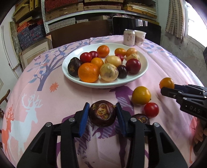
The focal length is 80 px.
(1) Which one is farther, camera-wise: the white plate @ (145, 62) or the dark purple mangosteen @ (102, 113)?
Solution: the white plate
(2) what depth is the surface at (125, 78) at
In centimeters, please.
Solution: approximately 18.6cm
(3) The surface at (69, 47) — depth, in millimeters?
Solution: approximately 405mm
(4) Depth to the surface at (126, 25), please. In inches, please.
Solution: approximately 81.2in
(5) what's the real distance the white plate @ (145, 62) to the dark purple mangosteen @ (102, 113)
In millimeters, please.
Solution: approximately 186mm
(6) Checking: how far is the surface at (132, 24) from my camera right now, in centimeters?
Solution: approximately 188.9cm
